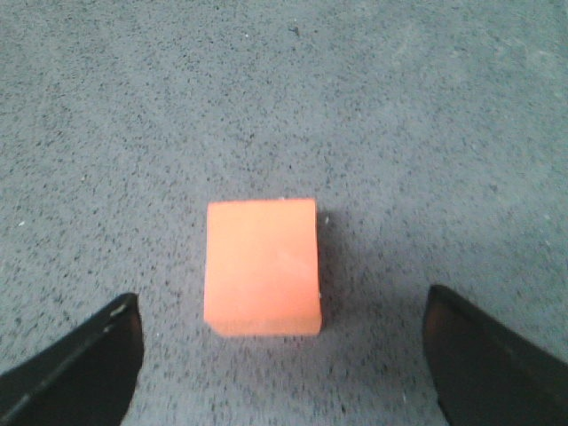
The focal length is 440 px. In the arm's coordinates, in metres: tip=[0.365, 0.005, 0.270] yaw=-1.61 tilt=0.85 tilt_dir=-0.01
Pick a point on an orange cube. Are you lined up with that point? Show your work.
Orange cube: pixel (261, 274)
Where the gripper would land if lowered vertically: (302, 384)
Error right in the image ≈ -0.018 m
Error up in the image ≈ 0.045 m
Image right, in the arm's axes = (cos(yaw), sin(yaw)) = (cos(-1.61), sin(-1.61)) = (-0.039, -0.999)
Image up, in the arm's axes = (-sin(yaw), cos(yaw)) = (0.999, -0.039)
Move = error right × image right + error up × image up = -0.018 × (-0.039, -0.999) + 0.045 × (0.999, -0.039) = (0.046, 0.016) m
Target = tip + move = (0.365, 0.005) + (0.046, 0.016) = (0.411, 0.021) m
Distance to move = √(0.046² + 0.016²) = 0.049 m
Lined up (within 0.02 m)? 0.049 ≥ 0.02, so no
